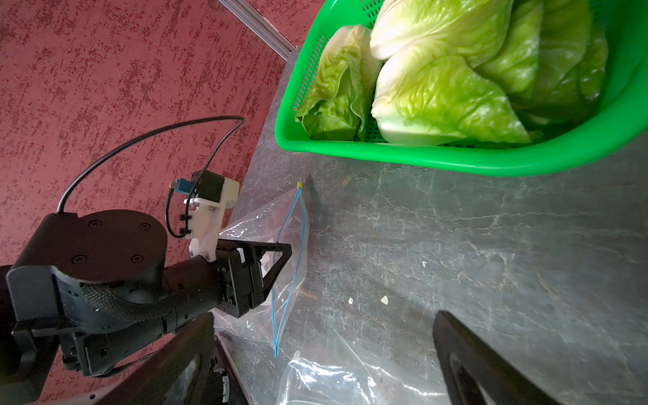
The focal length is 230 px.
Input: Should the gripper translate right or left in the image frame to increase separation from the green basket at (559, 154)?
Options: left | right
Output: left
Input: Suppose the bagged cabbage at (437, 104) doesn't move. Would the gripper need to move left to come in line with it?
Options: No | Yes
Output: No
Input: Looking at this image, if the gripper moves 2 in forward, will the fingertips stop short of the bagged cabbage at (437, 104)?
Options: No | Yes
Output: Yes
